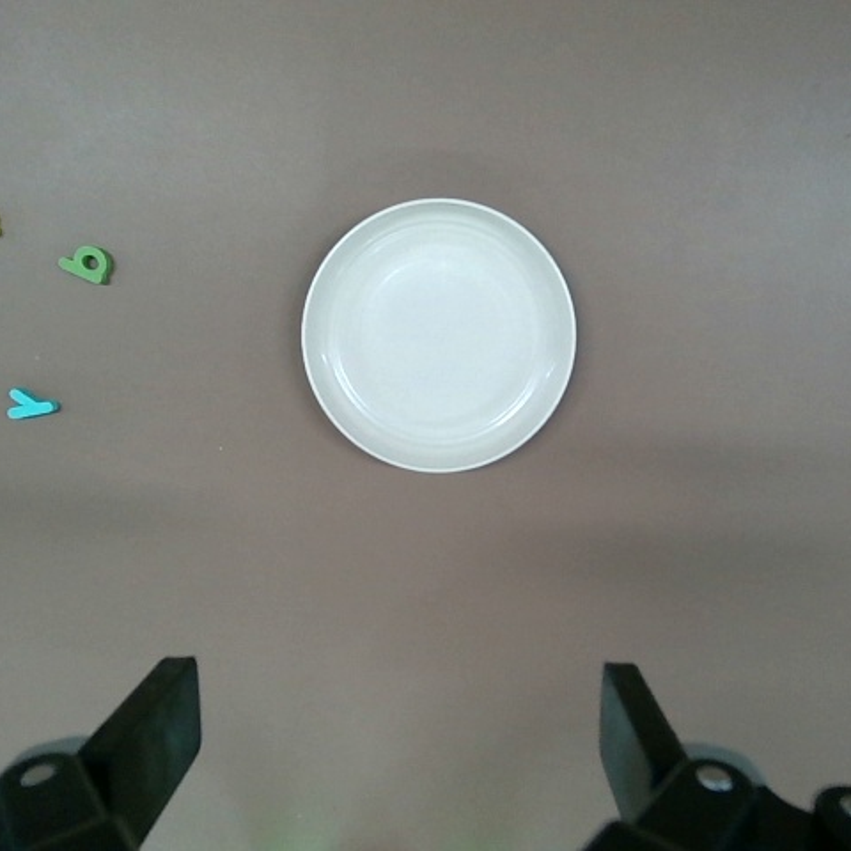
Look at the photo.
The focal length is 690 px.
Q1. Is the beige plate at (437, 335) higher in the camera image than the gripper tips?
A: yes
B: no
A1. A: yes

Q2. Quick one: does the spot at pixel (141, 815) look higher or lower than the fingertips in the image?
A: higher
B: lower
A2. B: lower

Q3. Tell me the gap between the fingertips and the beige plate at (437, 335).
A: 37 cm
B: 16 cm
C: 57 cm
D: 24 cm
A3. A: 37 cm

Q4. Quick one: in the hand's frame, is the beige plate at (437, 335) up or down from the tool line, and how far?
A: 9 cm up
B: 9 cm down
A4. A: 9 cm up

